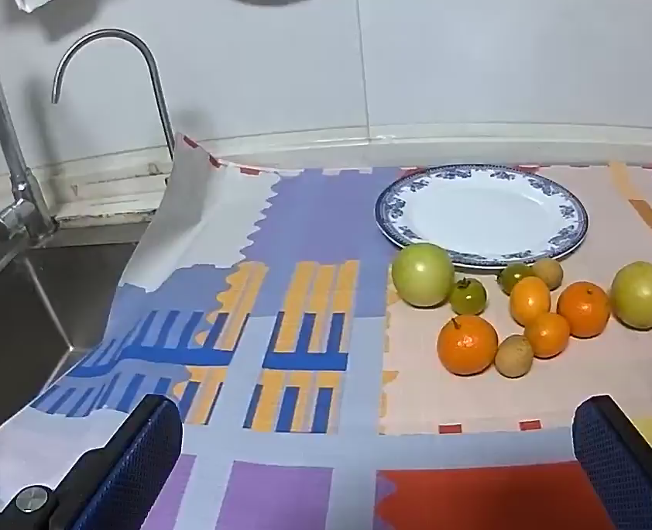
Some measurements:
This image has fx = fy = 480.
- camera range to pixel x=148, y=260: 0.50 m.
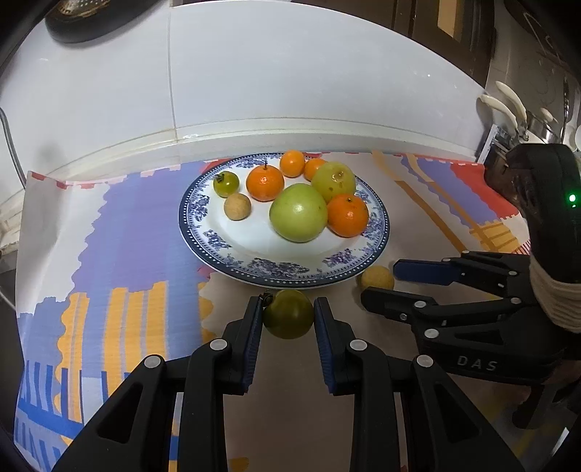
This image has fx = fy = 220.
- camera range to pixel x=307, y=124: 0.31 m.
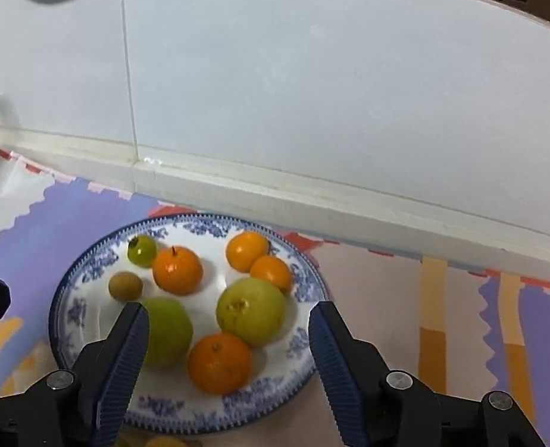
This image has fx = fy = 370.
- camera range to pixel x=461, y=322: 0.29 m.
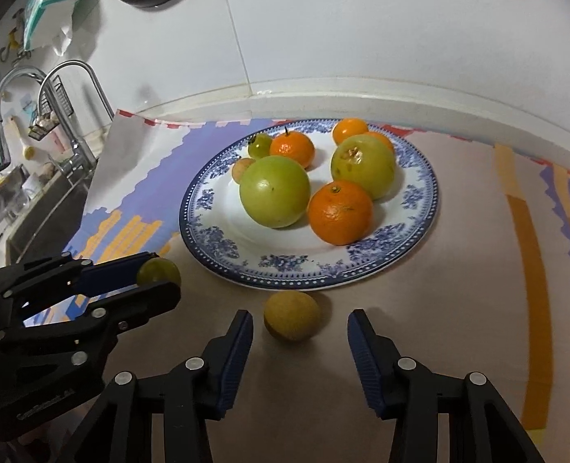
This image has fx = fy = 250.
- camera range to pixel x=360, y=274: 0.13 m.
